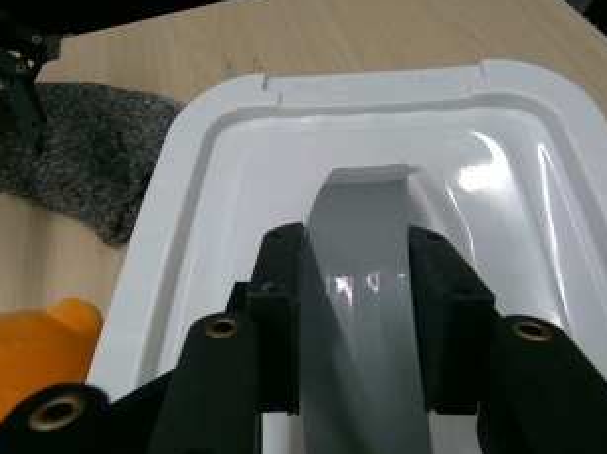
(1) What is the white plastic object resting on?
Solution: The white plastic object is on a light wood-look surface.
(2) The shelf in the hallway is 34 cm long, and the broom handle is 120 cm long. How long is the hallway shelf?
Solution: The hallway shelf is 34 cm long.
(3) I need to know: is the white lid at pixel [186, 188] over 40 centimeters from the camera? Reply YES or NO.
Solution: NO.
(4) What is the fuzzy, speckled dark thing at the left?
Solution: Dark grey fabric
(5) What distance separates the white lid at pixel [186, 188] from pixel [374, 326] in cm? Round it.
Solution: 12
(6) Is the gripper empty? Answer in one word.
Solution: No
